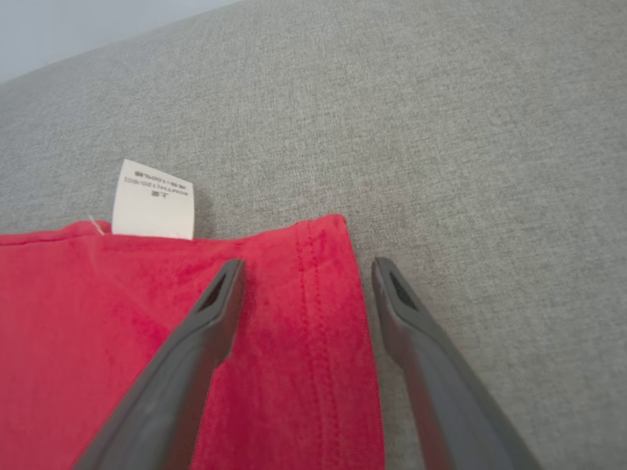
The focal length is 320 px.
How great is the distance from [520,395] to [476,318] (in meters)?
0.023

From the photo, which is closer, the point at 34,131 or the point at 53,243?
the point at 53,243

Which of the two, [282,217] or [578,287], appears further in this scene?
[282,217]

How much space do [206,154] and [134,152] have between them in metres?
0.043

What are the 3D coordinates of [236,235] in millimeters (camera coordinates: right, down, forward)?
(-29, 0, 124)

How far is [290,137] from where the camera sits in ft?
0.470

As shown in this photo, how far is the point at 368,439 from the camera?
0.285ft

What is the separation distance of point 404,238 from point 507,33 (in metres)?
0.123

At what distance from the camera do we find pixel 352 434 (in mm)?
88

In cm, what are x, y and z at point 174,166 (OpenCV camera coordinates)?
(-6.5, -3.2, 15.0)

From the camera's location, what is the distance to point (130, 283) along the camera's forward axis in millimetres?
120

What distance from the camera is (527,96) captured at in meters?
0.129

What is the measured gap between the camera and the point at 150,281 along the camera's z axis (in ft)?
0.389

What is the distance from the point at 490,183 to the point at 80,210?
179 mm

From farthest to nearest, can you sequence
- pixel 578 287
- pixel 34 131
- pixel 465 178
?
pixel 34 131
pixel 465 178
pixel 578 287

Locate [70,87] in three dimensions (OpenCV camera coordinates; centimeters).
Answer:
(-17.1, -10.3, 22.1)

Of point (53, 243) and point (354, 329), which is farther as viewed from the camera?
point (53, 243)

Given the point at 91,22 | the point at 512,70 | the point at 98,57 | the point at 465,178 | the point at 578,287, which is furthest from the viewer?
the point at 91,22

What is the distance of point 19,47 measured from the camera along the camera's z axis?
40.5 cm

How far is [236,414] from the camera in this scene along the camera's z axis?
96 millimetres

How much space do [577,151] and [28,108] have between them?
322 millimetres

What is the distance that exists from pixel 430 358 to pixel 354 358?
1.18 inches

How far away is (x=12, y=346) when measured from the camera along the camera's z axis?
0.399 ft
